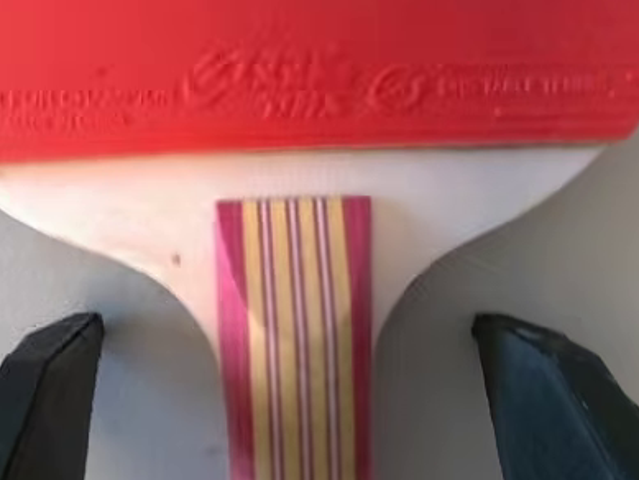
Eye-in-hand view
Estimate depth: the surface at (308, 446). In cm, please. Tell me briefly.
Depth: 10.9 centimetres.
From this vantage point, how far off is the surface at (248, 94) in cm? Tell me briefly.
I'd say 10.6 centimetres.
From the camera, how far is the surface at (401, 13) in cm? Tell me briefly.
About 10.8 centimetres from the camera.
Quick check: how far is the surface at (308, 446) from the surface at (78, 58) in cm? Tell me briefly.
approx 7.5 centimetres
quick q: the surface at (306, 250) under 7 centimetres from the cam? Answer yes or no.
No
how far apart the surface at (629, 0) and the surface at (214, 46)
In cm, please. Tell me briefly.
The distance is about 6.5 centimetres.
